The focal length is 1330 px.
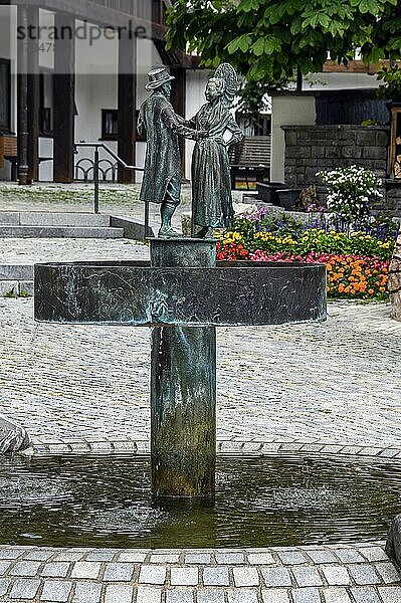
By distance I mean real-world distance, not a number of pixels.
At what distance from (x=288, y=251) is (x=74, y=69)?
54.6ft

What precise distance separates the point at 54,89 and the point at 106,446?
70.9 feet

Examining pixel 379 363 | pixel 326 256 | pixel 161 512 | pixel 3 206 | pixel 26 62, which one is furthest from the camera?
pixel 26 62

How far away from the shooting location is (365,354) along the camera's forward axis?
32.2ft

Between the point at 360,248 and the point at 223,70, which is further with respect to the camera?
the point at 360,248

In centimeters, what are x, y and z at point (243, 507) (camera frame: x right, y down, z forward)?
(16, 76, 495)

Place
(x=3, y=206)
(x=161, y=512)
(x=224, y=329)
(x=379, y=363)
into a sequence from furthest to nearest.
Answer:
(x=3, y=206)
(x=224, y=329)
(x=379, y=363)
(x=161, y=512)

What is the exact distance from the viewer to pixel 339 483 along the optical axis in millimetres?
5379

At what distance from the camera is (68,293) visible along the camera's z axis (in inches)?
178

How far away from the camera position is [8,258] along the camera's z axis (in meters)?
14.5

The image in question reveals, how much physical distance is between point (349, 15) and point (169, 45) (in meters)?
3.39

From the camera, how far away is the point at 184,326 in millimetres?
4477

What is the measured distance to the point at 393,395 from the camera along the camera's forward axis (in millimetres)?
8102

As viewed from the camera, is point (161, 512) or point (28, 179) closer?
point (161, 512)

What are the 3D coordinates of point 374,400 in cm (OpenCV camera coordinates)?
(103, 59, 791)

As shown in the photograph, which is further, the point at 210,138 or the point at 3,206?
the point at 3,206

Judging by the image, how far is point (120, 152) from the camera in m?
30.0

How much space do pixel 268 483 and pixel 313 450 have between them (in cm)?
76

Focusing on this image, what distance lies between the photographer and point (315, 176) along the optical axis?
68.5 ft

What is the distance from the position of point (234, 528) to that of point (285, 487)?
2.29 feet

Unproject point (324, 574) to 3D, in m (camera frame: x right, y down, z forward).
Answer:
(0.35, 0.77, 3.76)

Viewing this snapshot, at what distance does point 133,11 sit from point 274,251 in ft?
54.9

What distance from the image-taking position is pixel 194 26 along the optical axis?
49.8ft
